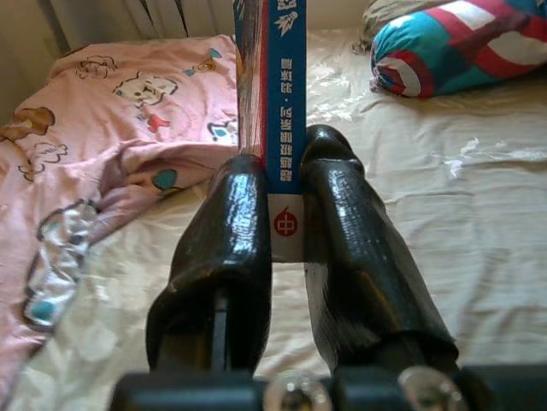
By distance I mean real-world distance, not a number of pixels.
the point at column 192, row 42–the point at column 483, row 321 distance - 114 cm
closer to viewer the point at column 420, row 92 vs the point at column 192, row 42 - the point at column 420, row 92
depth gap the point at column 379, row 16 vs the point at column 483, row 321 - 59 cm
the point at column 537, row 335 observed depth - 42 cm
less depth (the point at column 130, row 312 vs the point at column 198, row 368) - the point at column 198, row 368
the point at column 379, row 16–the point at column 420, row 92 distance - 35 cm
